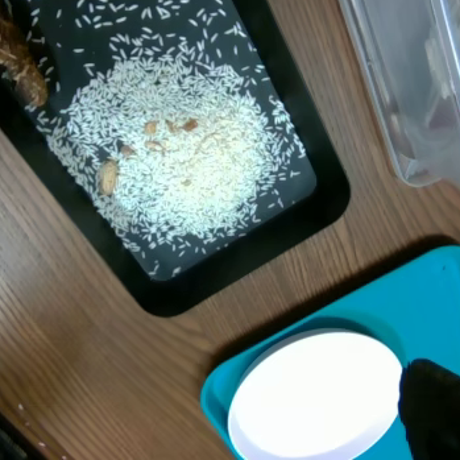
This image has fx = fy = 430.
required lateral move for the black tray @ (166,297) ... left
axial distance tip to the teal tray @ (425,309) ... 281 millimeters
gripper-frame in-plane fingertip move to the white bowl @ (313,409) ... right: 120 millimeters; down: 305 millimeters
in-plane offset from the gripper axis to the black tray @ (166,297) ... left: 28 millimeters; down: 144 millimeters
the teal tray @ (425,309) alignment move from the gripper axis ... right: 229 millimeters; down: 196 millimeters
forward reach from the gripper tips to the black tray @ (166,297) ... 230 millimeters
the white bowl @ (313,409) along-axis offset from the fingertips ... 251 millimeters
